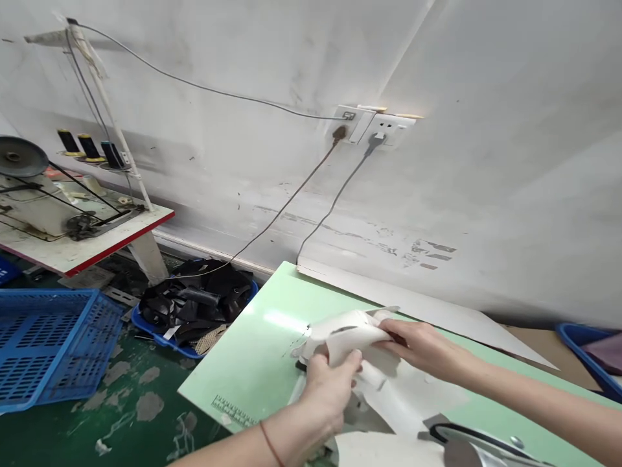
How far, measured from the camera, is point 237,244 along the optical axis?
1.065 metres

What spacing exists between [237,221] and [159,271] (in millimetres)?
691

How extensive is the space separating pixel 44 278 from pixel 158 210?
4.670 ft

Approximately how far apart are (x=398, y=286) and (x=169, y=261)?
4.924ft

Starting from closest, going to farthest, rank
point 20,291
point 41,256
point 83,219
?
point 41,256 → point 83,219 → point 20,291

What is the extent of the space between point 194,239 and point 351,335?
1123 millimetres

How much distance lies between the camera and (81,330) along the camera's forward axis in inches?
25.06

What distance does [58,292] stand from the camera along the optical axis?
2.256ft

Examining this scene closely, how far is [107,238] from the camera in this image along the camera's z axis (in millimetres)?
593

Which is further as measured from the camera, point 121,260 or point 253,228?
point 121,260

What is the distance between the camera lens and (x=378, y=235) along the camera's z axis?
0.851m

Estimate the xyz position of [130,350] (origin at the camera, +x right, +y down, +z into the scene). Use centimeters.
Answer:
(-98.4, 87.3, 91.2)

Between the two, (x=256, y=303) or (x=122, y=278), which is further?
(x=122, y=278)

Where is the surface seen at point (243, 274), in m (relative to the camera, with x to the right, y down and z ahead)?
(-0.447, 0.362, 1.284)

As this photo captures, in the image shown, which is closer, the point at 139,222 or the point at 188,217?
the point at 139,222

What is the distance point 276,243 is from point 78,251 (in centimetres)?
77.4

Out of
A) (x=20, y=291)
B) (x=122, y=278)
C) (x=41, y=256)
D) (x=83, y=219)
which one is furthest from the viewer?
(x=122, y=278)

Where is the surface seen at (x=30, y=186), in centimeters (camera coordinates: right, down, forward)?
(-78.9, -18.1, 38.5)

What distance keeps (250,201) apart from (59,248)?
715 mm

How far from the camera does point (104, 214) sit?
2.190ft

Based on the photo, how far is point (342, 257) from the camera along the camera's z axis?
0.989 metres

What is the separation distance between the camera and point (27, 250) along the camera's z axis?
46.1 cm

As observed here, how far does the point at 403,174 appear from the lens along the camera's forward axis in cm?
63.2
